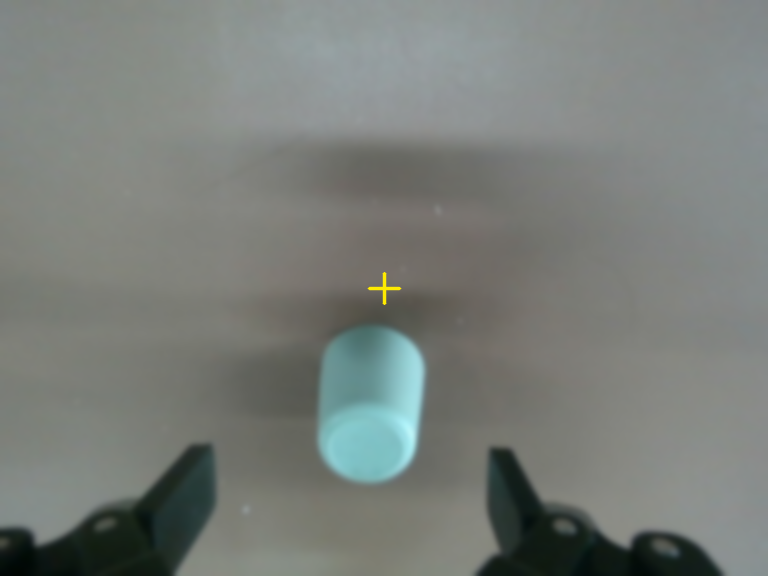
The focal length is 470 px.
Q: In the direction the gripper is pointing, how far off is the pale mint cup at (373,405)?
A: Along the tool axis, the pale mint cup at (373,405) sits beyond the tool tip by 9.7cm.
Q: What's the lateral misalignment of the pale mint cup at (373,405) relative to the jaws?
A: I need to move sideways to line up with the pale mint cup at (373,405), and the move is 0.4cm right.
